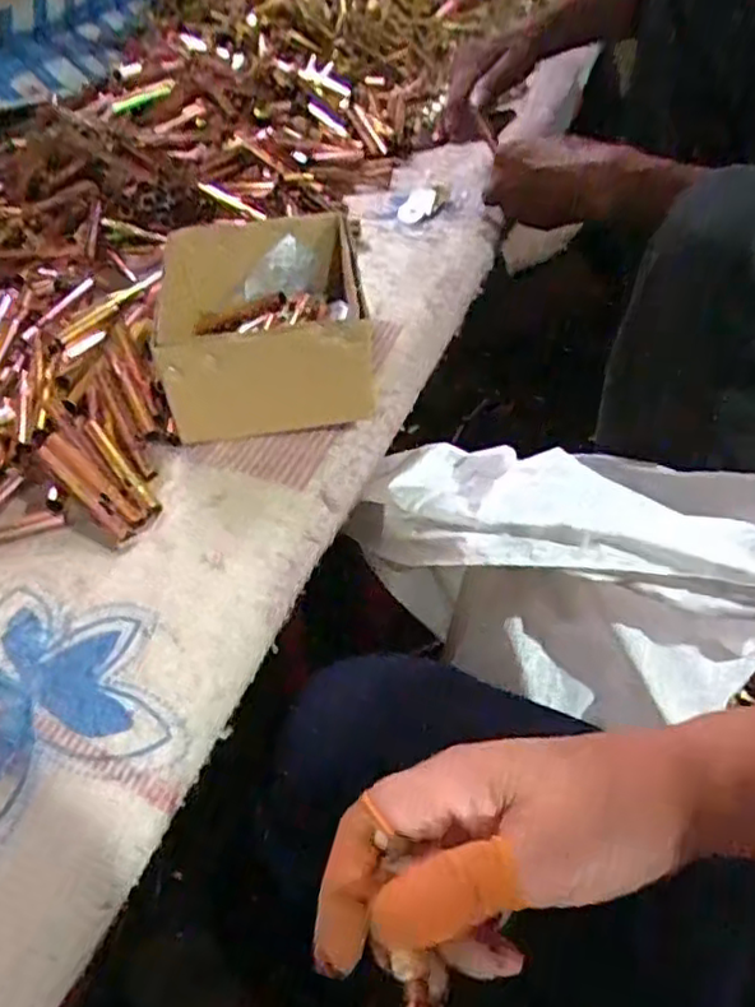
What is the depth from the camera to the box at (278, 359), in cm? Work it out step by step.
Edge pixels: (264, 220), (264, 436)
True size across the line of sight ~ 15.4 cm
Apparent size = 436 - 220 = 216 px
Focal length ~ 800 px
Distance from the camera = focal length * true size / apparent size = 800 * 15.4 / 216 = 57.0 cm
